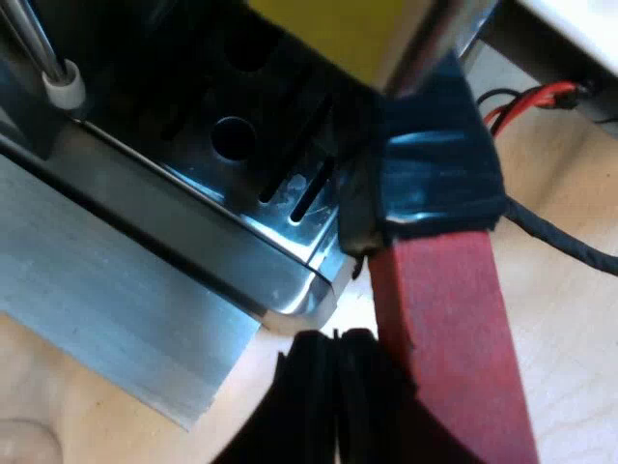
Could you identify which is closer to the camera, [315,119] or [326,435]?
[326,435]

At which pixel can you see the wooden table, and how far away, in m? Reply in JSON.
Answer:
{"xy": [570, 358], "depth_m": 0.315}

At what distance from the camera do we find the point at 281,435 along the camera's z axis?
8.0 centimetres

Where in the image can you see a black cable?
(570, 246)

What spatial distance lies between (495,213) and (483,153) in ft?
0.040

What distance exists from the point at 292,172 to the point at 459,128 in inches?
5.52

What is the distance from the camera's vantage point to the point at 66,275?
0.752ft

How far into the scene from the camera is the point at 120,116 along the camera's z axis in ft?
0.794

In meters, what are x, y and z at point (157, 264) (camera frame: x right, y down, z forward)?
(-0.064, 0.007, 0.236)

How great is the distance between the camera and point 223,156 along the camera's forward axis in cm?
24.6

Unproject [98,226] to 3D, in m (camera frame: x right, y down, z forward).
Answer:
(-0.087, -0.008, 0.235)

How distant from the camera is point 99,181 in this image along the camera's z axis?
0.238 metres

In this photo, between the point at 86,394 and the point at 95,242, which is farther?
the point at 86,394

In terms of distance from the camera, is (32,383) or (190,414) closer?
(190,414)

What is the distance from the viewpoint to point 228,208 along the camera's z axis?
0.242m

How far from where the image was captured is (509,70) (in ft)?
1.138

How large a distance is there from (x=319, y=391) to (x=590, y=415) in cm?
26.8

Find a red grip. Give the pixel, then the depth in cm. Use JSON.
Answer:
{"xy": [449, 329], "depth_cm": 10.8}

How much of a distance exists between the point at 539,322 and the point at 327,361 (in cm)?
24.3

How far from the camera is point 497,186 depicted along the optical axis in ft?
0.371
